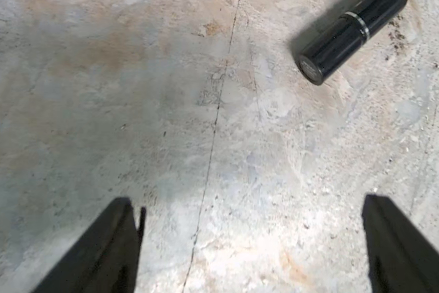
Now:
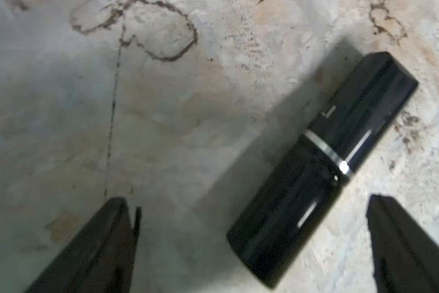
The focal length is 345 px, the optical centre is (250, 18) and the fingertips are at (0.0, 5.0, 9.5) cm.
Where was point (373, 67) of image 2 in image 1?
out of view
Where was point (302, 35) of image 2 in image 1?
out of view
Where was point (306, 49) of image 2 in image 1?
out of view
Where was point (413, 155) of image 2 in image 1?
[399, 57]
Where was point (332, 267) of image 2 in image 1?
[348, 104]
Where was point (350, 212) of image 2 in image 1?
[360, 76]
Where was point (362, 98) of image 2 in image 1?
[377, 0]
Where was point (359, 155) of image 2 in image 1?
[375, 28]
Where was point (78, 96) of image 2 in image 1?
out of view
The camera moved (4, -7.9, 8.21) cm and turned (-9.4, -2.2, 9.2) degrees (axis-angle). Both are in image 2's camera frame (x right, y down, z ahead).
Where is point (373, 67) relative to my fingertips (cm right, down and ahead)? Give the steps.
In image 1: out of view, so can't triangulate
Depth by eye ~ 11.4 cm
Right of the camera = (x - centre x) * depth / focal length = (373 - 250) * 11.4 / 345 = 4.1 cm
Down from the camera = (y - centre y) * depth / focal length = (67 - 18) * 11.4 / 345 = 1.6 cm
From the fingertips = (right, down, depth) - fingertips = (4.1, 1.6, 11.4) - (0.0, 5.0, 9.5) = (4.1, -3.4, 1.9) cm
Is that point where the fingertips would close? no
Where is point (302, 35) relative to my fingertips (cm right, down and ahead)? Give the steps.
In image 1: out of view, so can't triangulate
Depth by eye ~ 12.6 cm
Right of the camera = (x - centre x) * depth / focal length = (302 - 250) * 12.6 / 345 = 1.9 cm
Down from the camera = (y - centre y) * depth / focal length = (35 - 18) * 12.6 / 345 = 0.6 cm
From the fingertips = (right, down, depth) - fingertips = (1.9, 0.6, 12.6) - (0.0, 5.0, 9.5) = (1.9, -4.4, 3.1) cm
Is that point where the fingertips would close? no
